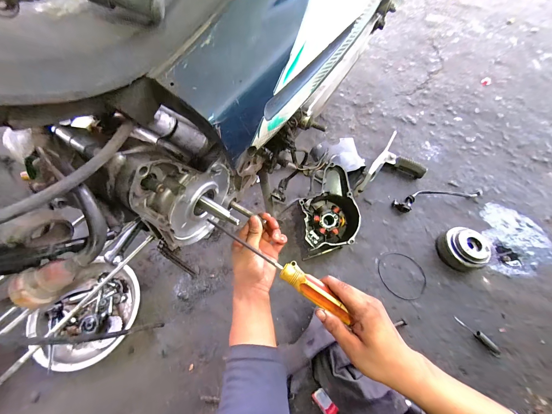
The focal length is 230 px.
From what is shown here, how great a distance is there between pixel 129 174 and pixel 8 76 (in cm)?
8.1

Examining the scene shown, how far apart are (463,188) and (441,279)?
322 millimetres

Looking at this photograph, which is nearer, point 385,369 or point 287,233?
point 385,369

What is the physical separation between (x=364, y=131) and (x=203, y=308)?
740 millimetres

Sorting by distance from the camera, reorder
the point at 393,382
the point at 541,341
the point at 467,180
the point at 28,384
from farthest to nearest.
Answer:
the point at 467,180, the point at 541,341, the point at 28,384, the point at 393,382

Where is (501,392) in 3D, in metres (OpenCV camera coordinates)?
(0.461, 0.379, 0.476)

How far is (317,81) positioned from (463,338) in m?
0.628

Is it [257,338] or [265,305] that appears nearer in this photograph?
[257,338]

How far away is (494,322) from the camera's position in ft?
1.773

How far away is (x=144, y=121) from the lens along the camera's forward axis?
0.185m

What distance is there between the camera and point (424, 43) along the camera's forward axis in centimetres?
107.1

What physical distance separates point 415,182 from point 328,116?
0.367m

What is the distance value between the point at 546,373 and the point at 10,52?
0.925 metres

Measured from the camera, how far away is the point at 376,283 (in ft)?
1.885

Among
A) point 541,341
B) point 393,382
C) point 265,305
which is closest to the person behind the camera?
point 393,382

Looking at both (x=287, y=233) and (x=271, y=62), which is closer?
(x=271, y=62)

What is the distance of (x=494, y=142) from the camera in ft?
2.702

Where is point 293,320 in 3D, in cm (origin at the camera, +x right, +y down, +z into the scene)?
(3.8, 24.8, 50.7)

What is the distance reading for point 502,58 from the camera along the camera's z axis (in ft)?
3.439

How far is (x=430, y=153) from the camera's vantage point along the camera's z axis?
777 millimetres

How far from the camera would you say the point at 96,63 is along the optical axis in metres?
0.146

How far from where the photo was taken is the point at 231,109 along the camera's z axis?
187mm

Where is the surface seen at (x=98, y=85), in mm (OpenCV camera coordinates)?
(-112, -76, 146)
